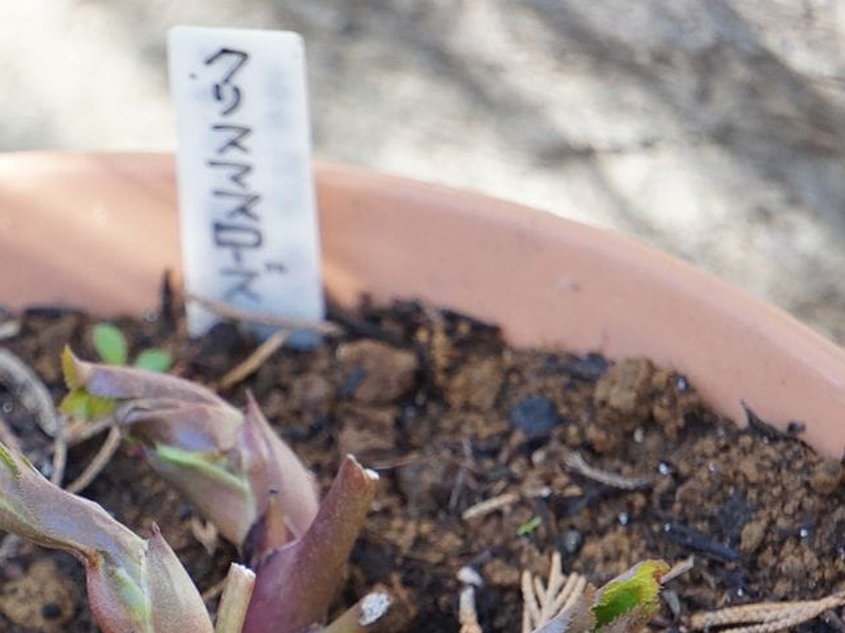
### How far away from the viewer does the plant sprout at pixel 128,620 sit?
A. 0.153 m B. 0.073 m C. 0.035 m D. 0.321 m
D. 0.321 m

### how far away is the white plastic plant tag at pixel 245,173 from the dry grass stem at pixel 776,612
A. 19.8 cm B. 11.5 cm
B. 11.5 cm

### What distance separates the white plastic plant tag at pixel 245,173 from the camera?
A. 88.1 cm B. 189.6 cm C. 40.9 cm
C. 40.9 cm

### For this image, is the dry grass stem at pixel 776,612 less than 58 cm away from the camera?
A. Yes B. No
A. Yes

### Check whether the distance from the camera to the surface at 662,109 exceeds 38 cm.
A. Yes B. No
A. Yes

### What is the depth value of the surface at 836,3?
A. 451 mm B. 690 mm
A. 451 mm

